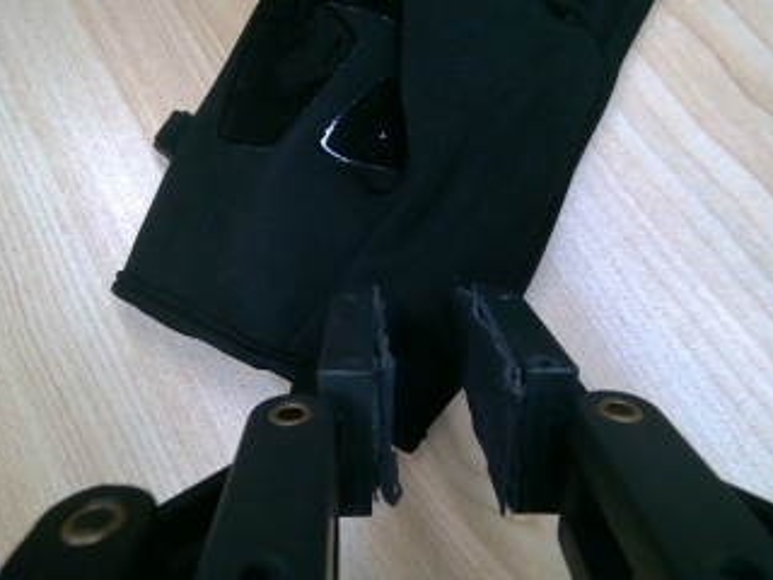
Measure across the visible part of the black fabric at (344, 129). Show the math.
True span ≈ 9.2 cm
Edges: (226, 67), (547, 235)
Apparent span = √((547 - 226)² + (235 - 67)²) = 362 px
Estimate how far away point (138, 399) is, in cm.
13.0
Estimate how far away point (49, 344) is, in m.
0.134
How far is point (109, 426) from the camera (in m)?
0.129
